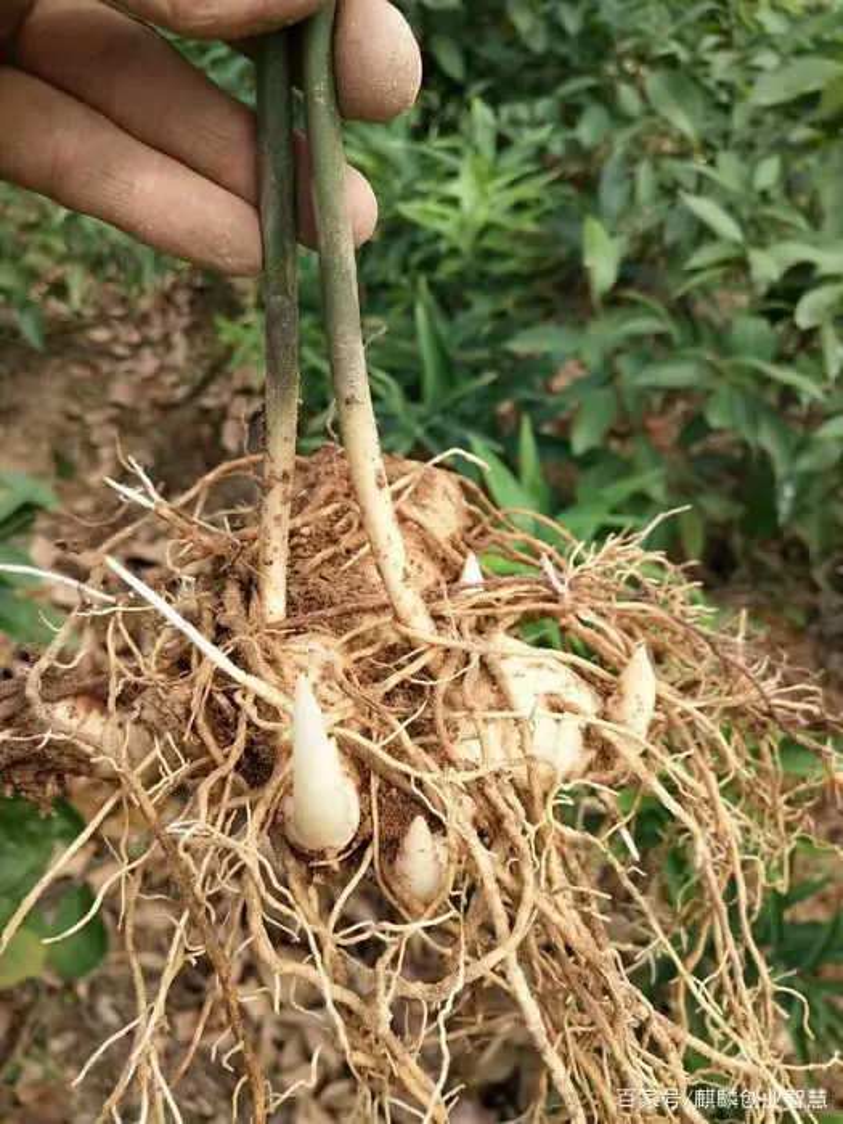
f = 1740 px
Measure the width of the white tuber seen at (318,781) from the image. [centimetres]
1.2 centimetres
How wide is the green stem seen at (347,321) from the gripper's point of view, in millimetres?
6 millimetres
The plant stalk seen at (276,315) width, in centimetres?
0.6 centimetres
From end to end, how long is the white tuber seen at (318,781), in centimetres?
3.6 centimetres
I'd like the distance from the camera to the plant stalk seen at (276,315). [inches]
14.2 inches
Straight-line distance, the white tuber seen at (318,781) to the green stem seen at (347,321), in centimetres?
9.4 centimetres
